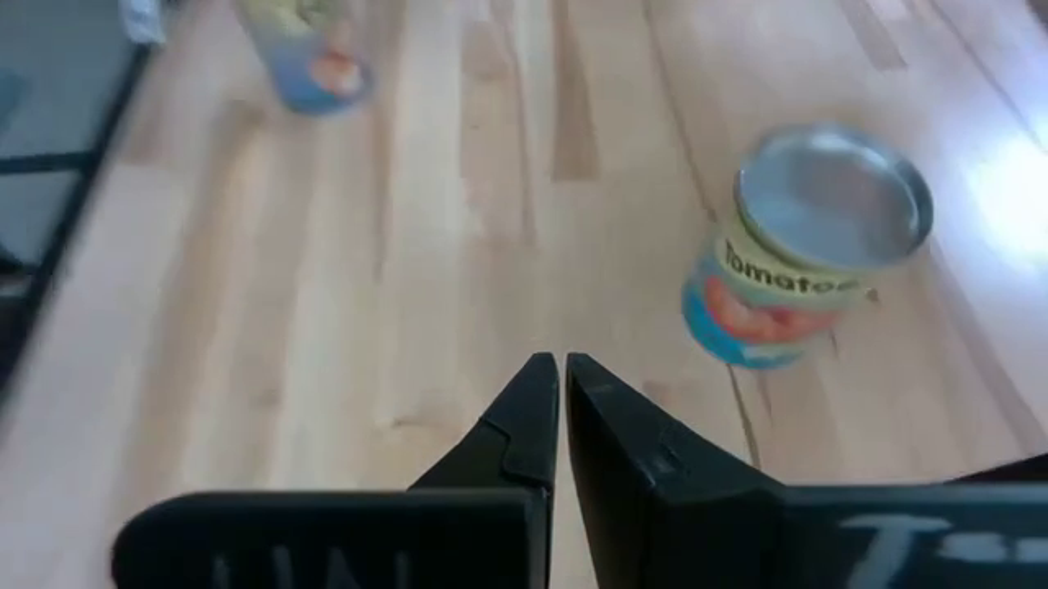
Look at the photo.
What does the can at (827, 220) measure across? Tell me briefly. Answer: Approximately 6.1 cm.
